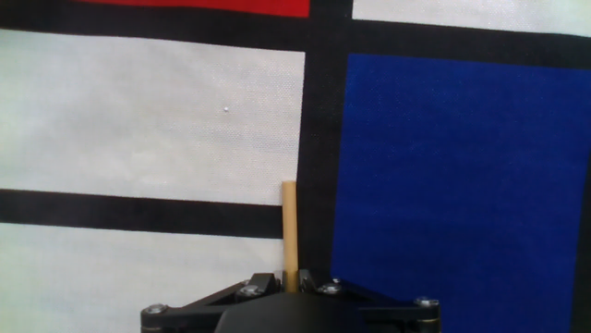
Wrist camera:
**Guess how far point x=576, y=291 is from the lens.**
27.4 centimetres or so.

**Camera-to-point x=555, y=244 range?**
About 27.2 centimetres.

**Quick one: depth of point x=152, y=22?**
The depth is 25.6 centimetres.

